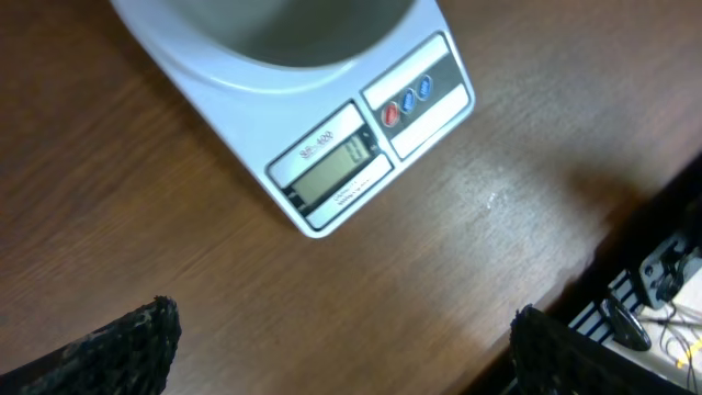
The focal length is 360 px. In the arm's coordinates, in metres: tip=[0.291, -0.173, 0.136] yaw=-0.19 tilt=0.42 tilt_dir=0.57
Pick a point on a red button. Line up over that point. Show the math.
Red button: at (391, 113)
Going straight down, the gripper lands at: (279, 212)
Error right in the picture ≈ 0.069 m
Error up in the picture ≈ 0.064 m
Picture right, in the arm's axes = (cos(yaw), sin(yaw)) = (cos(-0.19), sin(-0.19)) = (0.982, -0.189)
Picture up, in the arm's axes = (-sin(yaw), cos(yaw)) = (0.189, 0.982)
Move = error right × picture right + error up × picture up = 0.069 × (0.982, -0.189) + 0.064 × (0.189, 0.982) = (0.080, 0.050) m
Target = tip + move = (0.291, -0.173) + (0.080, 0.050) = (0.371, -0.123) m
Distance to move = √(0.080² + 0.050²) = 0.094 m
Lined up before moving (within 0.02 m)? 0.094 ≥ 0.02, so no
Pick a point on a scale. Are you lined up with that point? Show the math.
Scale: at (325, 82)
Going straight down, the gripper lands at: (279, 212)
Error right in the picture ≈ 0.024 m
Error up in the picture ≈ 0.079 m
Picture right, in the arm's axes = (cos(yaw), sin(yaw)) = (cos(-0.19), sin(-0.19)) = (0.982, -0.189)
Picture up, in the arm's axes = (-sin(yaw), cos(yaw)) = (0.189, 0.982)
Move = error right × picture right + error up × picture up = 0.024 × (0.982, -0.189) + 0.079 × (0.189, 0.982) = (0.038, 0.073) m
Target = tip + move = (0.291, -0.173) + (0.038, 0.073) = (0.329, -0.100) m
Distance to move = √(0.038² + 0.073²) = 0.082 m
Lined up (within 0.02 m)? 0.082 ≥ 0.02, so no
